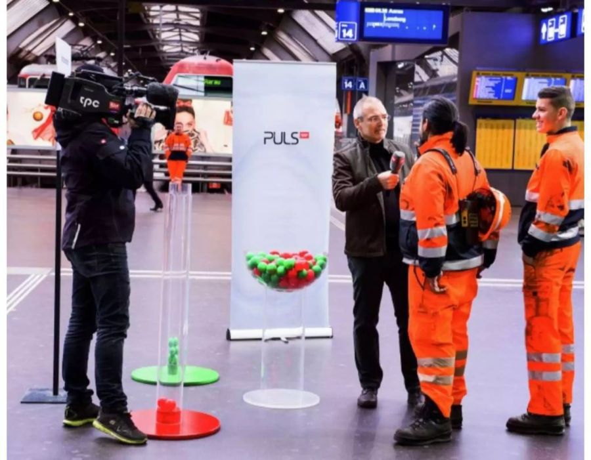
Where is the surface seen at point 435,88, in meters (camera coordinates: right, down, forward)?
(3.08, -3.11, 20.75)

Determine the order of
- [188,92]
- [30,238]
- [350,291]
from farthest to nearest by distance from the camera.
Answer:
[188,92] > [30,238] > [350,291]

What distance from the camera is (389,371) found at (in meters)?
5.58

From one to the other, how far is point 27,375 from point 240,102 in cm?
221

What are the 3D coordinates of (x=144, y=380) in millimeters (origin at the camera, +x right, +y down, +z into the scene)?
(-837, 832, 5207)

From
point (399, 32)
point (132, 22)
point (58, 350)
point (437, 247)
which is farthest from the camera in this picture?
point (132, 22)

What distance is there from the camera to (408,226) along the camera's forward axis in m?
4.26

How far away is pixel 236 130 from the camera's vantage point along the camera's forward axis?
20.4 ft

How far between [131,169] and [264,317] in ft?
5.11

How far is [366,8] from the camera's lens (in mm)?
15789

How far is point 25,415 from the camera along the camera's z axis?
449cm

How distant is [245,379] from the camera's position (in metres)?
5.38

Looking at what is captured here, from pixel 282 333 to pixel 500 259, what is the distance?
5.08 m

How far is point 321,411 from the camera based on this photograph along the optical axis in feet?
15.6

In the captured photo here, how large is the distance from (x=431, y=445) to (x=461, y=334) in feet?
1.73

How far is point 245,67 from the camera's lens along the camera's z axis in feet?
20.1

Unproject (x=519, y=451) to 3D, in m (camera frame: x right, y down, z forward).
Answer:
(1.00, 0.99, 4.20)

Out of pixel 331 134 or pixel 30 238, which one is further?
pixel 30 238

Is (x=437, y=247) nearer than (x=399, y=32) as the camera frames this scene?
Yes

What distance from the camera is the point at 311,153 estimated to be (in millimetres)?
6312

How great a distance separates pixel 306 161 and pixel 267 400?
195 centimetres

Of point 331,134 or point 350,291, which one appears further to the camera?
point 350,291

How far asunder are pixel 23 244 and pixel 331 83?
5838mm
